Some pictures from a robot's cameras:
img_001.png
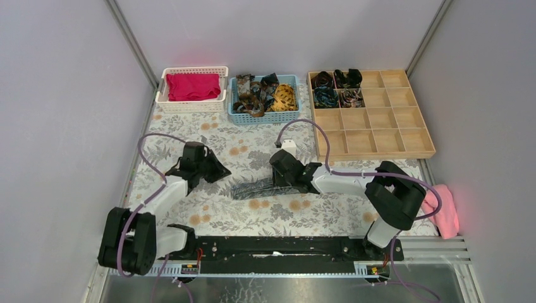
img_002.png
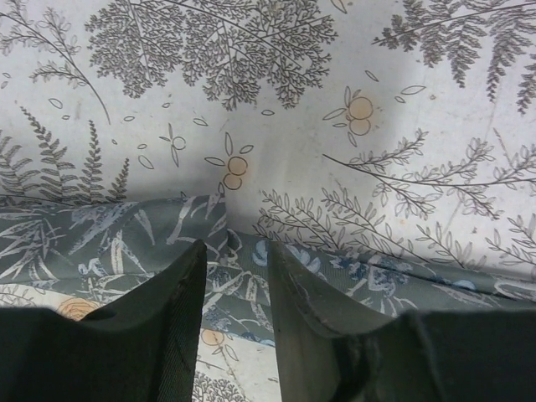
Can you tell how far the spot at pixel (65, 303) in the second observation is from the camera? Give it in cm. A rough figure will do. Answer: 20 centimetres
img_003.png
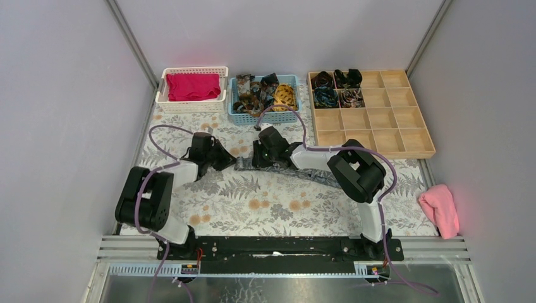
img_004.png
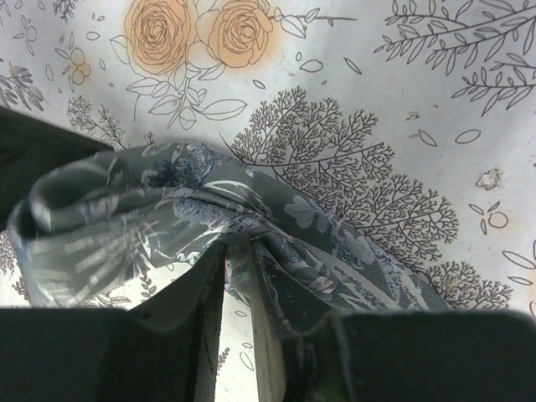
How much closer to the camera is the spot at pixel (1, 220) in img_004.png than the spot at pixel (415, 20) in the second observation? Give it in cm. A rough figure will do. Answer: 3 centimetres
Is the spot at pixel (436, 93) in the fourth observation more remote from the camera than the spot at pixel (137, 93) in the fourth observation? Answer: no
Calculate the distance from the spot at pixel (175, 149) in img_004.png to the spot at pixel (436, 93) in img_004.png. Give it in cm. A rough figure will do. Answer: 10 centimetres
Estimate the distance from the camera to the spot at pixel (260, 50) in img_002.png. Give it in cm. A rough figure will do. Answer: 16 centimetres
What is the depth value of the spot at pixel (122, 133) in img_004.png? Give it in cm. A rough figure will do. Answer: 17 centimetres
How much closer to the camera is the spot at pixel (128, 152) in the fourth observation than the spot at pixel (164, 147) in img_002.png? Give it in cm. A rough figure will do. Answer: 4 centimetres
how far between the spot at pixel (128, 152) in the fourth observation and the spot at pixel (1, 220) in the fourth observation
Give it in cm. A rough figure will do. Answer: 5 centimetres
